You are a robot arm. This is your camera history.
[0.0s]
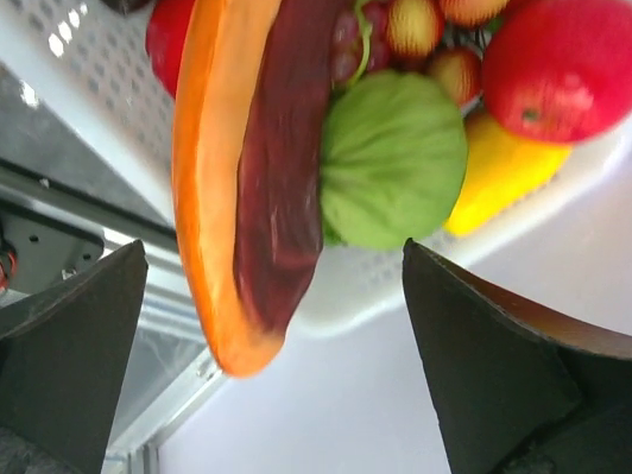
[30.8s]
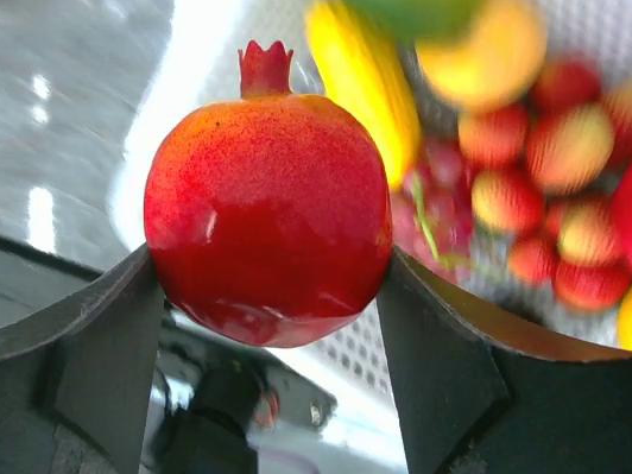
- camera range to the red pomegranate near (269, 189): 111 millimeters
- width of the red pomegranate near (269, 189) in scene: 70 millimeters
